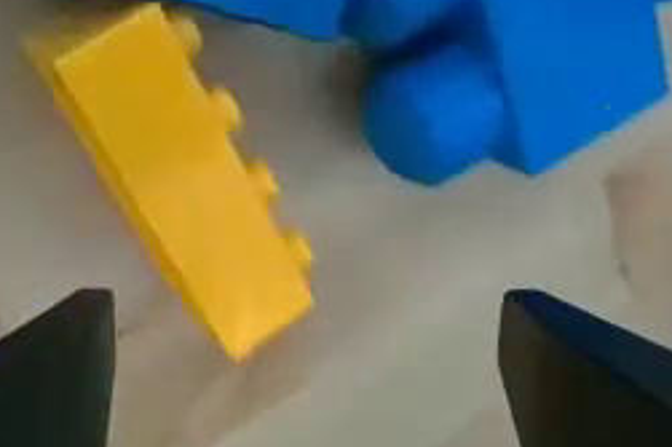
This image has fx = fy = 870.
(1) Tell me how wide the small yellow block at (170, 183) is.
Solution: around 2.2 cm
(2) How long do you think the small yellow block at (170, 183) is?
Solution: around 6.5 cm
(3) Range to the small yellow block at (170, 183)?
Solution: around 14.2 cm
